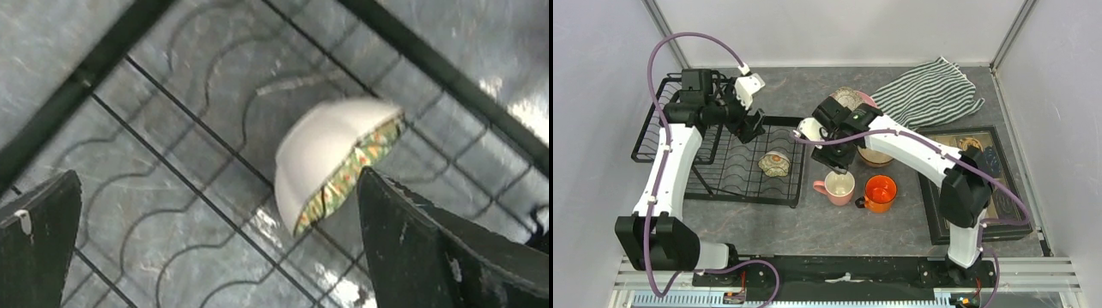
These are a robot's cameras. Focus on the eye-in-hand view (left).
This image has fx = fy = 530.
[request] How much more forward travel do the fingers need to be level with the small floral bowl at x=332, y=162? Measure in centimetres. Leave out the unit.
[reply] 7.9
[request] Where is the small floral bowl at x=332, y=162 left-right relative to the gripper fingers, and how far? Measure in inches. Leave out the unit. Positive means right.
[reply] 2.3
